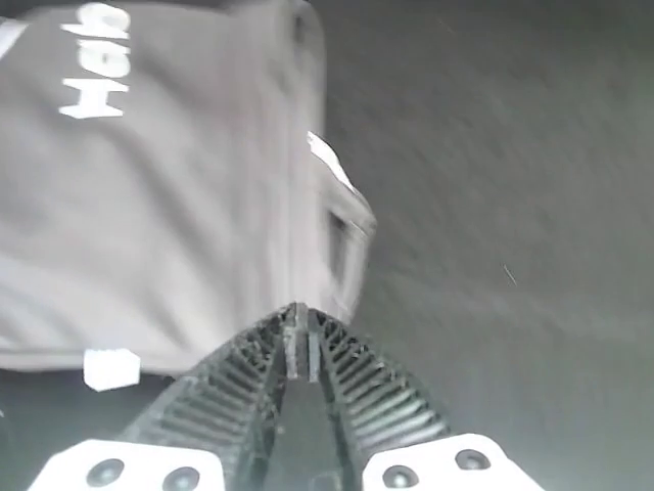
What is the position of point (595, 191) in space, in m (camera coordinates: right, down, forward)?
(0.144, -0.025, 0.247)

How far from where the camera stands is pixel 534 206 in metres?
0.245

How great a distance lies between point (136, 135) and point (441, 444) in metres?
0.186

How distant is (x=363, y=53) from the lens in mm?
239

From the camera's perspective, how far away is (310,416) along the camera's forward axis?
241mm

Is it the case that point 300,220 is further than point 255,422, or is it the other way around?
point 300,220

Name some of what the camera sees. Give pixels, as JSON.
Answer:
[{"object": "grey shirt", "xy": [165, 205]}]

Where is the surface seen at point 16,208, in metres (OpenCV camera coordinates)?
(-0.134, -0.014, 0.205)

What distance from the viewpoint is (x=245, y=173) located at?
0.214 m

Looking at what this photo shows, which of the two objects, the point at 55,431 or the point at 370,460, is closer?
the point at 370,460

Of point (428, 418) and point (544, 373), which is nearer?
point (428, 418)

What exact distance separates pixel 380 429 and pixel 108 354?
168 mm

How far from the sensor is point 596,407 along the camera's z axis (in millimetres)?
249

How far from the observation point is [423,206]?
0.242 metres

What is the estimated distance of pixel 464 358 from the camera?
0.245m

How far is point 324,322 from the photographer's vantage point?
0.122 meters

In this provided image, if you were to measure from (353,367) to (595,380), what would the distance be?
20.6 cm

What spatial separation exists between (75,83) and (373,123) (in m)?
0.142
